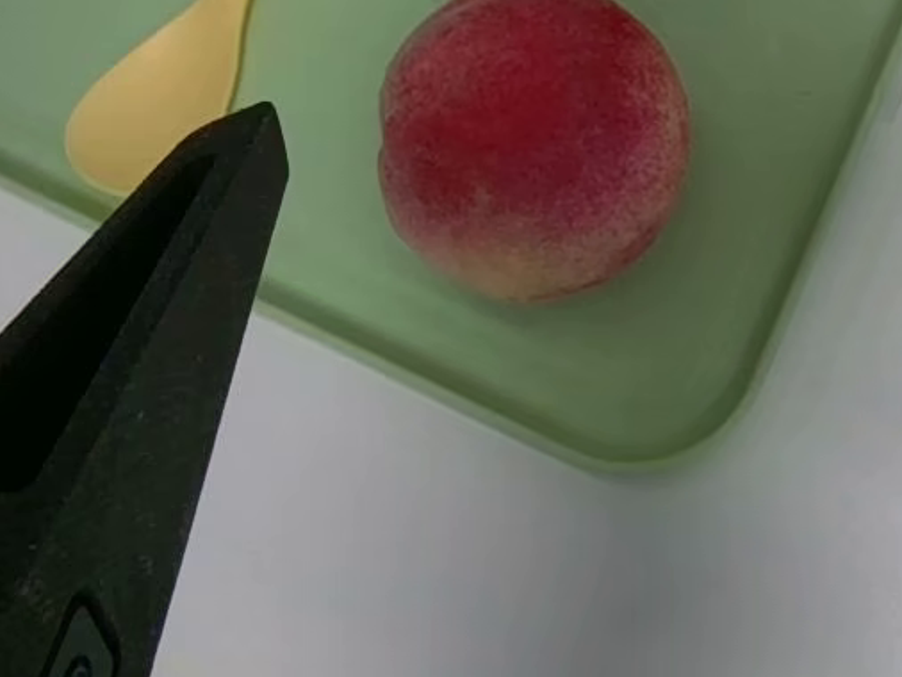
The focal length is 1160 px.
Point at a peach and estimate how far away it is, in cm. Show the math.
Pixel: (537, 122)
Endpoints: (384, 139), (688, 139)
Size in the image = 688 - 384 = 304 px
Actual size ≈ 6.7 cm
Distance from the camera = focal length * actual size / size in the image = 1160 * 6.7 / 304 = 25.6 cm
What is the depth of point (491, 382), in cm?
29.8
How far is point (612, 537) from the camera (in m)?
0.288
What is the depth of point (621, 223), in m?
0.253
